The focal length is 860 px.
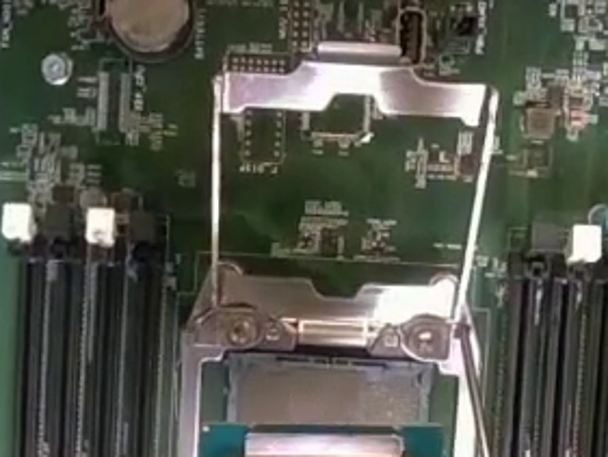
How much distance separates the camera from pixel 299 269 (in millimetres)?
217

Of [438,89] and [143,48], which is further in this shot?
[143,48]

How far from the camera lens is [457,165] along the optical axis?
0.718 ft

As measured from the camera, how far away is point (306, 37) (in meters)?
0.219

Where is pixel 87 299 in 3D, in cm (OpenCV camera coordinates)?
(-5.5, 1.8, 21.3)

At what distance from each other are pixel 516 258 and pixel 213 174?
0.079 metres

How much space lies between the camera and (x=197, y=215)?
217mm

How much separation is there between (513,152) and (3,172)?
130 mm

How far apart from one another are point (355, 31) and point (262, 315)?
2.95 inches

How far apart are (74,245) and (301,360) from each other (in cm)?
6.2

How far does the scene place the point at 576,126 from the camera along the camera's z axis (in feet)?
0.719

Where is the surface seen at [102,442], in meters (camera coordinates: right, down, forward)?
(-0.052, 0.055, 0.214)

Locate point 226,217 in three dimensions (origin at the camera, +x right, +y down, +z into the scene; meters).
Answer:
(-0.020, -0.003, 0.217)

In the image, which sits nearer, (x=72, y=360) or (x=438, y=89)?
(x=438, y=89)

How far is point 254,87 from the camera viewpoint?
184 millimetres

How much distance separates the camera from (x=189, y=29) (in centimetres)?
21.6

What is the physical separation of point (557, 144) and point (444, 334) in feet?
0.182

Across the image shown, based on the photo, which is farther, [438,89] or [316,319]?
[316,319]

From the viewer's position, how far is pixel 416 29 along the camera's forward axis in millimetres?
206

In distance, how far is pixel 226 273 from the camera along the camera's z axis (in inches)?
8.46

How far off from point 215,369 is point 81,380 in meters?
0.034
